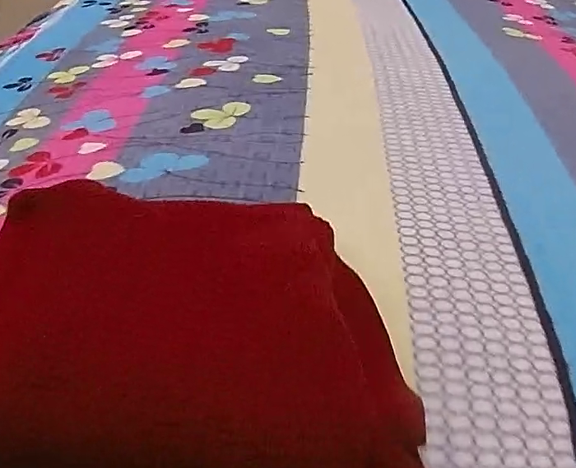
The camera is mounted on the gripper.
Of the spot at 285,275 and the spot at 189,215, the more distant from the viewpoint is the spot at 189,215.
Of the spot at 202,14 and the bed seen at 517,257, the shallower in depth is the bed seen at 517,257.
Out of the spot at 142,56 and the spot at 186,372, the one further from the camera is the spot at 142,56.
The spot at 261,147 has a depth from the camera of twenty-seven inches.
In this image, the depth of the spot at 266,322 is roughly thirteen inches.
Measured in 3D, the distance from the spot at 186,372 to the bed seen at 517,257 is thirteen inches.
